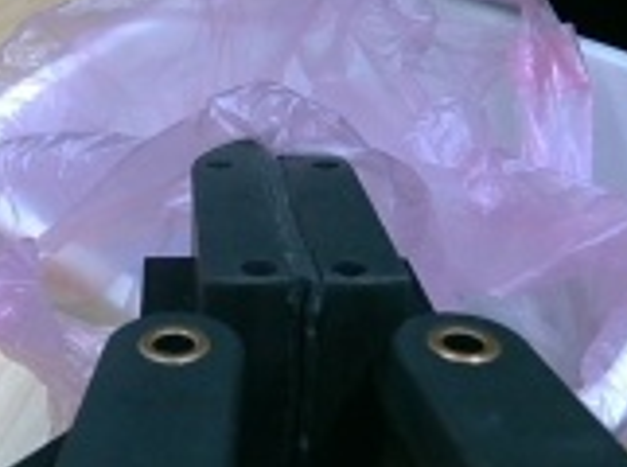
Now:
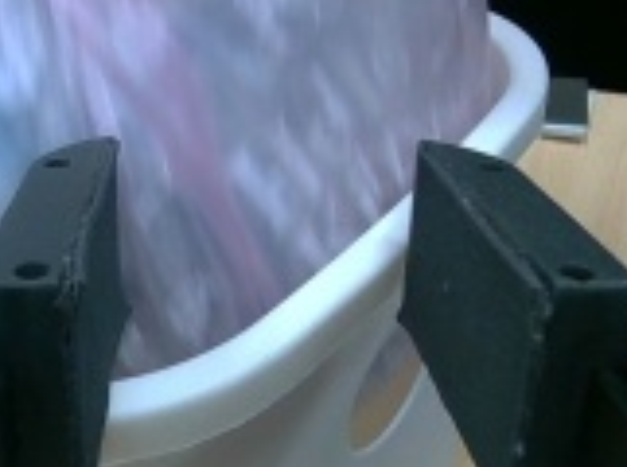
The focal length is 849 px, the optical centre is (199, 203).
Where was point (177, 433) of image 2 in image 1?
hidden
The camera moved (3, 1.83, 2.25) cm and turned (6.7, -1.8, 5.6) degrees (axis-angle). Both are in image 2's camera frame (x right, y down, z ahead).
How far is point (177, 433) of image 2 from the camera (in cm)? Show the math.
Match in image 1: hidden, so can't triangulate
Estimated depth ≈ 9.0 cm
